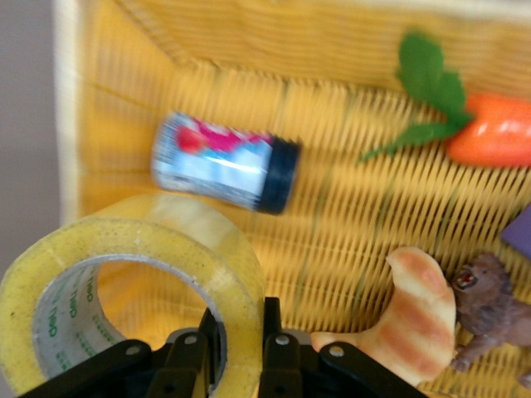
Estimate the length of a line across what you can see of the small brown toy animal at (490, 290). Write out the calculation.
Real size ≈ 6.3 cm
Opposite edges: (490, 254), (490, 349)
Size in the image = 349 − 254 = 95 px
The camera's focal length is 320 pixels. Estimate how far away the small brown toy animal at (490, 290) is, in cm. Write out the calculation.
Distance = focal length × real size ÷ size in the image = 320 × 6.3 ÷ 95 = 21.2 cm
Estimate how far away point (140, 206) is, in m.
0.13
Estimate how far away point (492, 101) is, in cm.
17.8
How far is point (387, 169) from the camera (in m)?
0.22
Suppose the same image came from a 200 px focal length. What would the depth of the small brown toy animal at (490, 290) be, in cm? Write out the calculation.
Distance = focal length × real size ÷ size in the image = 200 × 6.3 ÷ 95 = 13.3 cm
